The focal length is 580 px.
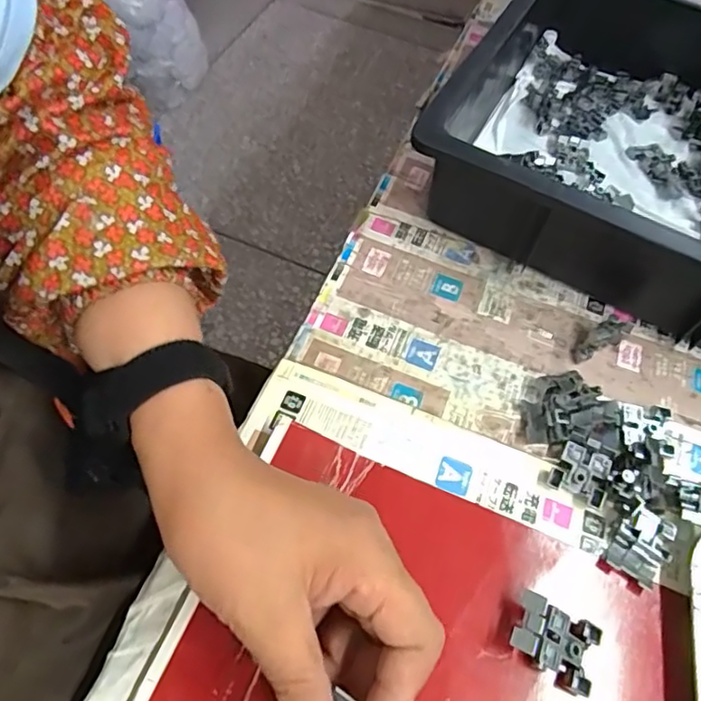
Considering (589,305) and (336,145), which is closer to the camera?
(589,305)

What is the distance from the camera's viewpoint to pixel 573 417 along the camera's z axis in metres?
0.356

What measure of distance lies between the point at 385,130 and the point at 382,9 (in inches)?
25.26

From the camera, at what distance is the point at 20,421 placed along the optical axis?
1.011 ft

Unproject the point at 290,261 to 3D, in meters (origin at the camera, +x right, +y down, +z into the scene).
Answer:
(-0.128, -0.201, 1.274)

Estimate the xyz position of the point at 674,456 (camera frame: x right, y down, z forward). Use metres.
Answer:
(0.201, 0.064, 0.359)

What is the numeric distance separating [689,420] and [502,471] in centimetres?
13.9

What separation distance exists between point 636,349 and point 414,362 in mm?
159

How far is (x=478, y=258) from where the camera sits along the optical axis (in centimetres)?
43.4

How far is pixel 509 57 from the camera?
0.534 m

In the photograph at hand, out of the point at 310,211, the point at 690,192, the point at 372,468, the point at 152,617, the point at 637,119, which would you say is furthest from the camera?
the point at 310,211

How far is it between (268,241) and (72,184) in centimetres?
105.0

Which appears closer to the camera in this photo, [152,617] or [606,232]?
[152,617]

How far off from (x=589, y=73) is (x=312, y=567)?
1.736 ft

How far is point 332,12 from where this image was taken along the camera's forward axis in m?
1.780

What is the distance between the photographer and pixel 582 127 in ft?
1.612

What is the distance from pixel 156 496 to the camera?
0.255 m

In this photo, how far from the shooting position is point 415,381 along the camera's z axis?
1.247 feet

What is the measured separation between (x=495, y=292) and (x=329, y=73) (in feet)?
4.550

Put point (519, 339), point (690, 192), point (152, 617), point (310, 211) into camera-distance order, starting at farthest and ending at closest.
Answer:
1. point (310, 211)
2. point (690, 192)
3. point (519, 339)
4. point (152, 617)

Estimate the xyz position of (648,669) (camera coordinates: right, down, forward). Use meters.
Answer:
(0.155, 0.163, 0.312)

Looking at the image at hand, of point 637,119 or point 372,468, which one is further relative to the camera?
point 637,119

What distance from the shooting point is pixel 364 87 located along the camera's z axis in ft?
5.165
